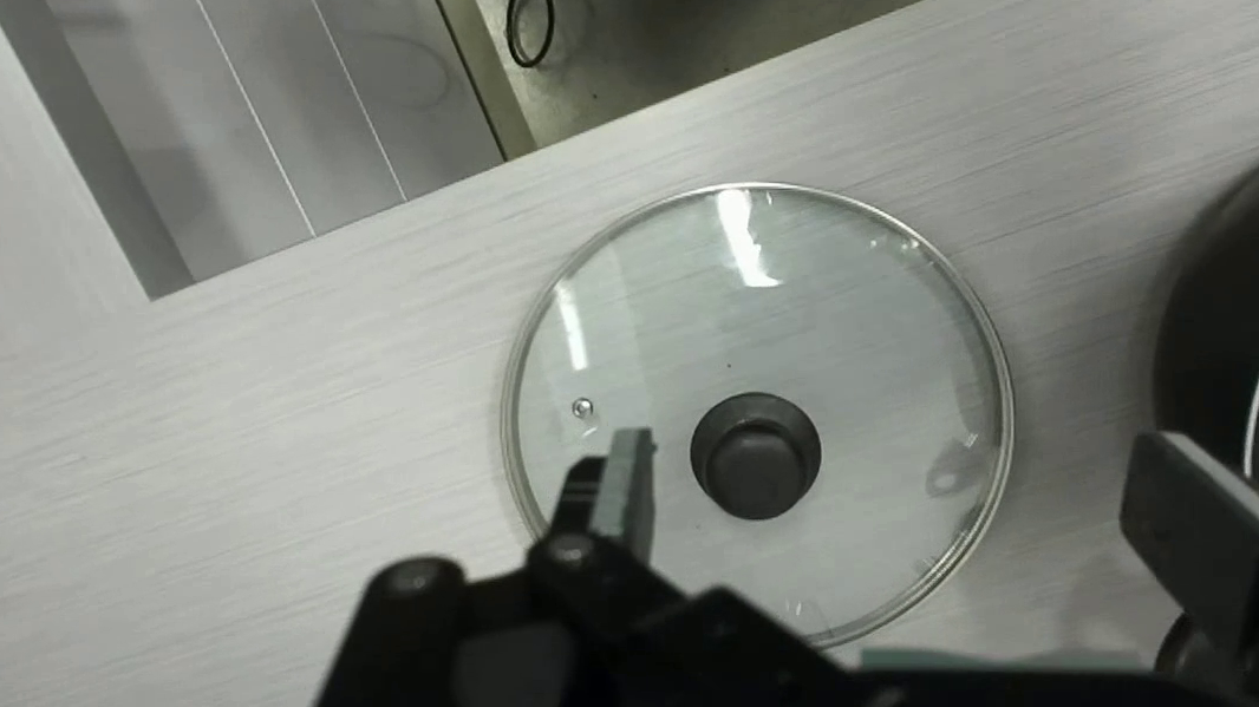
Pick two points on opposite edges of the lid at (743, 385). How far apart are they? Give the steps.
Real size ~ 25.3 cm
Opposite edges: (533, 305), (1004, 486)
Size in the image = sqrt((1004 - 533)**2 + (486 - 305)**2) = 505 px
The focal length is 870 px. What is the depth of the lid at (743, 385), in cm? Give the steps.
Distance from the camera = focal length * real size / size in the image = 870 * 25.3 / 505 = 43.6 cm
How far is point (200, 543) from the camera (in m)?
0.48
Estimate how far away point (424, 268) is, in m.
0.43
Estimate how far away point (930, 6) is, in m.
0.38
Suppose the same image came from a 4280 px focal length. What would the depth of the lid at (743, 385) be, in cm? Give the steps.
Distance from the camera = focal length * real size / size in the image = 4280 * 25.3 / 505 = 214.4 cm
